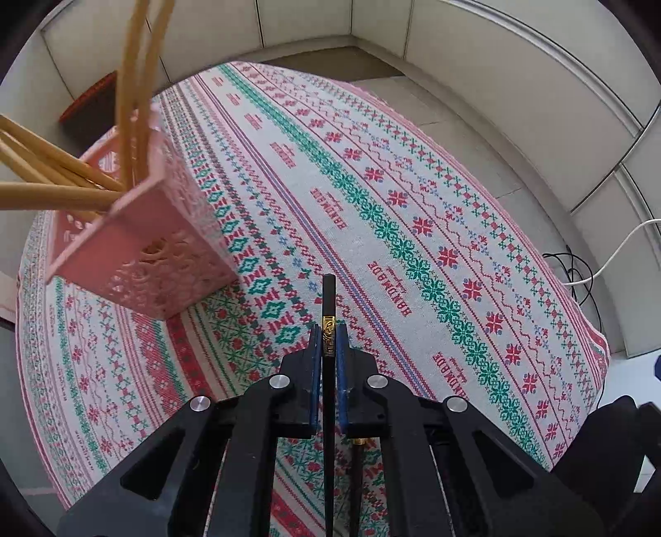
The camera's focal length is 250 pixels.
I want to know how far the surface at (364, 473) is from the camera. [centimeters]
11.3 cm
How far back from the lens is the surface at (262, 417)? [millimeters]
61 mm
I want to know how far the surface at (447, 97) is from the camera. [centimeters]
62.7 cm
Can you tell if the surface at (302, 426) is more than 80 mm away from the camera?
no
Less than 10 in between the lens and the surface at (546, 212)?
no
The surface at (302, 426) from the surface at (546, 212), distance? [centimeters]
77.5 cm
